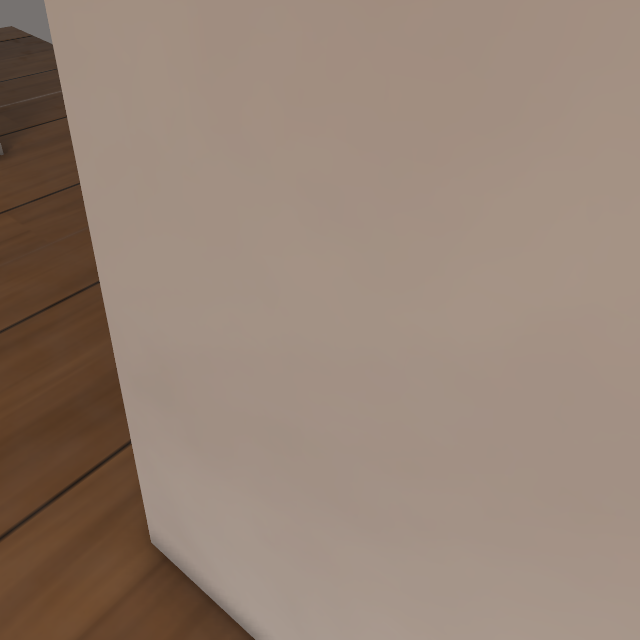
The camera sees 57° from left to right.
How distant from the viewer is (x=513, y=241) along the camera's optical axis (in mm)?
156

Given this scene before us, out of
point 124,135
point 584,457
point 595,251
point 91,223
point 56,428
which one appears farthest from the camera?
point 56,428

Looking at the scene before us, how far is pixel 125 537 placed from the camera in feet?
1.704

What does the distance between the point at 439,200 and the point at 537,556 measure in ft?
0.444

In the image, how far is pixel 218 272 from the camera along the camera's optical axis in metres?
0.250

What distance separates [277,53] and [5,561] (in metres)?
0.497

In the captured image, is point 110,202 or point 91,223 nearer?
point 110,202

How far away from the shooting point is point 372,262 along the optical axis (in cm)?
19.2

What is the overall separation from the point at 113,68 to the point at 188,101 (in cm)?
4.2

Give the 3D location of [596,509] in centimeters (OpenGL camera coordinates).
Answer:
(8.7, -5.9, -18.3)

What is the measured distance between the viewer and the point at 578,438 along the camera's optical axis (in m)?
0.174

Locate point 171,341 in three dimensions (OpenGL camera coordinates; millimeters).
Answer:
(-78, -11, -308)

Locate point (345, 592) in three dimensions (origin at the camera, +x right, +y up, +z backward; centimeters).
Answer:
(1.4, -15.1, -32.3)

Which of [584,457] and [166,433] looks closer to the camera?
[584,457]

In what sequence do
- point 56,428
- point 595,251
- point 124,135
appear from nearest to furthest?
point 595,251 < point 124,135 < point 56,428

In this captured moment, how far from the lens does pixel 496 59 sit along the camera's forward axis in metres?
0.137

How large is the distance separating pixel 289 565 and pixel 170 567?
0.647ft

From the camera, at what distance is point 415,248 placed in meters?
0.178

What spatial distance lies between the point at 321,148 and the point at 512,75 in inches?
2.52

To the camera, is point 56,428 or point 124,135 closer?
point 124,135

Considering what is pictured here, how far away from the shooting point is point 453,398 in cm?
19.9

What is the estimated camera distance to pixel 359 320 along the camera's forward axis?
209mm

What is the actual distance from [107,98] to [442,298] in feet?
0.531
